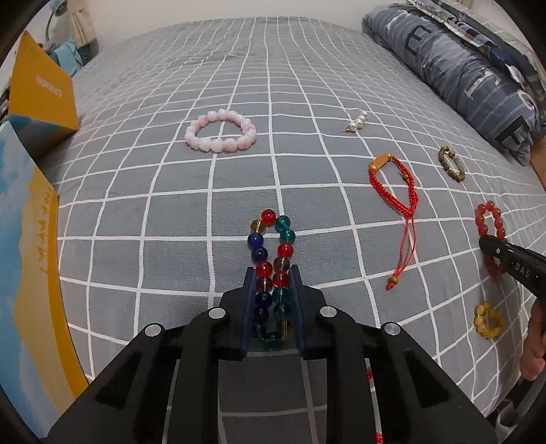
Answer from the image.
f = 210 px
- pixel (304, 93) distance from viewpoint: 26 cm
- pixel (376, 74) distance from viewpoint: 40 cm
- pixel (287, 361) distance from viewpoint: 10 cm
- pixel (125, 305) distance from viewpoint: 10 cm
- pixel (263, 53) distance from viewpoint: 41 cm
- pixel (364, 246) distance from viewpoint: 13 cm
